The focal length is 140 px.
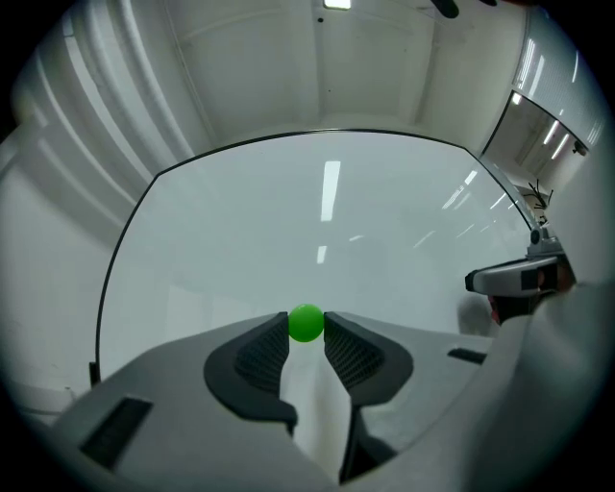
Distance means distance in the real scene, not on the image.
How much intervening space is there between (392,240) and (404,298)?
2.93 inches

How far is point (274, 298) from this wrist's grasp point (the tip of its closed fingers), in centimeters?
5.8

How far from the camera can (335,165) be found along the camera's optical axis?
0.260 metres

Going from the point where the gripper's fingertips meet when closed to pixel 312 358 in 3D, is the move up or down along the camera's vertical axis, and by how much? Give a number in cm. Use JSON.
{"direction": "down", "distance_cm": 5.9}

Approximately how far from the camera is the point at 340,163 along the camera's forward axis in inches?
10.37

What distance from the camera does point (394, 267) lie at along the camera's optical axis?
156 mm

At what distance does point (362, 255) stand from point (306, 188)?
13.9 cm

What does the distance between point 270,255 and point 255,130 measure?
1.787m

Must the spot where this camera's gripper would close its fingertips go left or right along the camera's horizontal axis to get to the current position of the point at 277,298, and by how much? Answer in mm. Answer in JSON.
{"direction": "left", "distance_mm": 40}

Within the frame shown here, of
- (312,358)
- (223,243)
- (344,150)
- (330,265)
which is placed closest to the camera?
(312,358)

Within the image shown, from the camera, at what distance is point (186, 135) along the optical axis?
36.85 inches

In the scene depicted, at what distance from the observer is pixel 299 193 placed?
0.225 meters

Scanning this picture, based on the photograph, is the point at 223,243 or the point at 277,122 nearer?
the point at 223,243

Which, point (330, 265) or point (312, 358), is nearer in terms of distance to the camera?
point (312, 358)

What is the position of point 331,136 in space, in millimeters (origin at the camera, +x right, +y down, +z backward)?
(65, -278, -332)

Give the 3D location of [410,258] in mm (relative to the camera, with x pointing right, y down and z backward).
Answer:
(132, 20, -161)

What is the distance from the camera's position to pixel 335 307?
0.460 feet

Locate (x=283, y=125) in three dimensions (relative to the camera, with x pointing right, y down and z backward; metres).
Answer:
(-0.250, -1.295, -1.347)

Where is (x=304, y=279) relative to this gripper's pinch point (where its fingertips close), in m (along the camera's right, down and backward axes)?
(-0.011, -0.012, -0.048)

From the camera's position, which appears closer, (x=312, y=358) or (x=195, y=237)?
(x=312, y=358)

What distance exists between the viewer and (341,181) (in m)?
0.236

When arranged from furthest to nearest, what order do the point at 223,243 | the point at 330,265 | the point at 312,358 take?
1. the point at 223,243
2. the point at 330,265
3. the point at 312,358

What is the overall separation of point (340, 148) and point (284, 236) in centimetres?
26.0

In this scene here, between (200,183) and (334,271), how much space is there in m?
0.338

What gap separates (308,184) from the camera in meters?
0.235

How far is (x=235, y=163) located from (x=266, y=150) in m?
0.081

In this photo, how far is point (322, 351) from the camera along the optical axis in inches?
4.74
